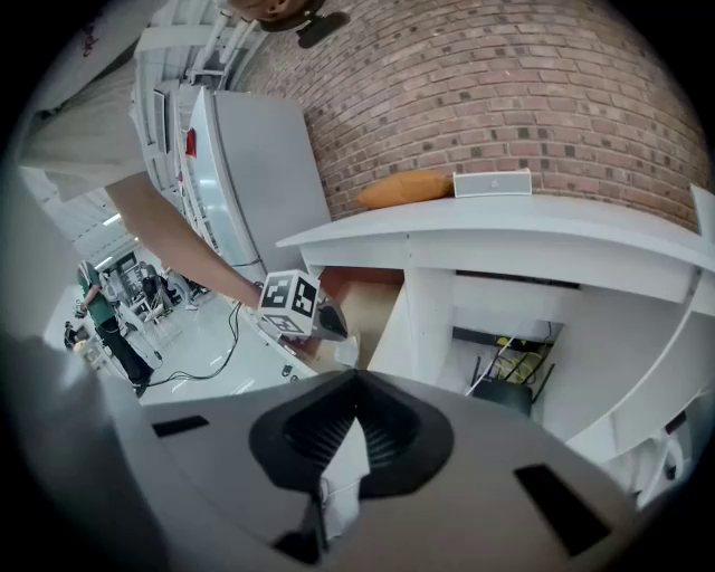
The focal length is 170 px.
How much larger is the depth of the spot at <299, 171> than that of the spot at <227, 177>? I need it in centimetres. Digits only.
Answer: 26.7
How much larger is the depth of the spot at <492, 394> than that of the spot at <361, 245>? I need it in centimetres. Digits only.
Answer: 22.3
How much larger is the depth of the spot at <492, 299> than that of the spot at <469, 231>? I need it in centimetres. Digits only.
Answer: 45.6
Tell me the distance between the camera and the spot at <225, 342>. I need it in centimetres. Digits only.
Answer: 147.7
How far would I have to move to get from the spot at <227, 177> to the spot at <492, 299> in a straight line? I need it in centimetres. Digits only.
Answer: 123.0
